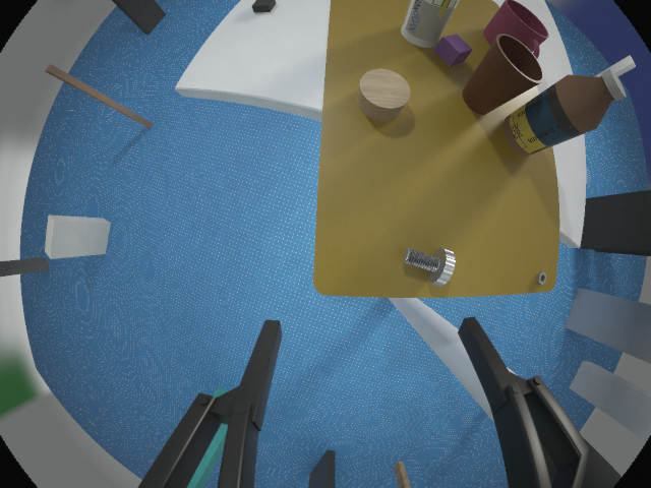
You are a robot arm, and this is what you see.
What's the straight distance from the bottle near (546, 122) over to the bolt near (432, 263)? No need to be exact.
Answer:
The distance is about 0.22 m.
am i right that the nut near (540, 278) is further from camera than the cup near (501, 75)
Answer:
Yes
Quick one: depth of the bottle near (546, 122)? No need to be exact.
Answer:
Roughly 0.15 m from the viewpoint.
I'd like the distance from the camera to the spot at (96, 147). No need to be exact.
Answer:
1.18 m or so.
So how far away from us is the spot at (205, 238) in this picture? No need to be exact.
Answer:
The camera is 1.16 m from the spot at (205, 238).
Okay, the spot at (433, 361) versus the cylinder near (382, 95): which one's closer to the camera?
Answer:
The cylinder near (382, 95) is the nearer one.
